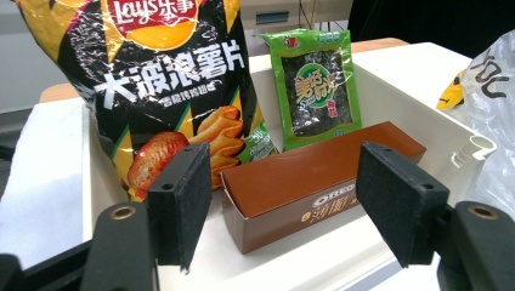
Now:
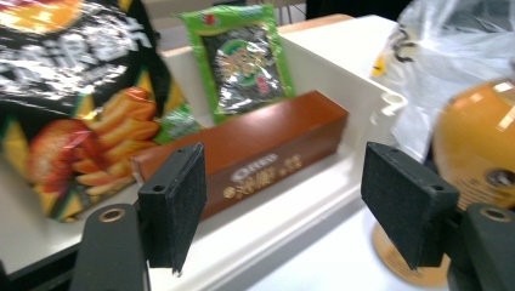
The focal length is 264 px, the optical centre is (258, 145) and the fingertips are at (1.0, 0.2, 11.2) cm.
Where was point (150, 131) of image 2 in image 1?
[235, 148]
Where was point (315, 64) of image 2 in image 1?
[389, 95]
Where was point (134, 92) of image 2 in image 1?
[228, 110]
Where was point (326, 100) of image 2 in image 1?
[401, 133]
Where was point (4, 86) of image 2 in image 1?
[125, 97]
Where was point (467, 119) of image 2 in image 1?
out of view
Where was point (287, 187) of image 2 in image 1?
[355, 216]
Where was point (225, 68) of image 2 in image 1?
[299, 90]
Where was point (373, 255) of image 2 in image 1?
out of view
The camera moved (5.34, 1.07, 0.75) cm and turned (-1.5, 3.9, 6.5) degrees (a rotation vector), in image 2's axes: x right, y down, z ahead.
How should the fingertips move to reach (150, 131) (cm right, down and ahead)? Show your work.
In image 1: (235, 148)
Lens distortion: small
Corrected for the turn = (235, 148) rotated by (1.5, -3.9, -6.5) degrees = (217, 145)
Shift in x = 217 − 150 = 67 px
Pixels from centre = 217 − 258 = -41 px
Depth = (focal length × move right − pixels from centre × move ahead) ÷ shift = (264 × 5.34 − (-41) × 0.75) ÷ 67 = (1409.76 − (-30.75)) ÷ 67 = 1440.51 ÷ 67 = 21.5 cm
Right of the camera = (x − centre x) × depth ÷ focal length = (150 − 258) × 21.5 ÷ 264 = -8.8 cm
Down from the camera = (y − centre y) × depth ÷ focal length = (131 − 145) × 21.5 ÷ 264 = -1.1 cm
Offset = (right, down, depth) − fingertips = (-8.8, -1.1, 21.5) − (1.0, 0.2, 11.2) = (-9.8, -1.3, 10.3) cm
Would the fingertips close on that exact spot? no
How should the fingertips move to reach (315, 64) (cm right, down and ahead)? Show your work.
In image 1: (389, 95)
Lens distortion: small
Corrected for the turn = (389, 95) rotated by (1.5, -3.9, -6.5) degrees = (361, 76)
Shift in x = 361 − 315 = 46 px
Pixels from centre = 361 − 258 = 103 px
Depth = (focal length × move right − pixels from centre × move ahead) ÷ shift = (264 × 5.34 − 103 × 0.75) ÷ 46 = (1409.76 − 77.25) ÷ 46 = 1332.51 ÷ 46 = 29.0 cm
Right of the camera = (x − centre x) × depth ÷ focal length = (315 − 258) × 29.0 ÷ 264 = 6.3 cm
Down from the camera = (y − centre y) × depth ÷ focal length = (64 − 145) × 29.0 ÷ 264 = -8.9 cm
Offset = (right, down, depth) − fingertips = (6.3, -8.9, 29.0) − (1.0, 0.2, 11.2) = (5.3, -9.1, 17.8) cm
Would the fingertips close on that exact spot? no
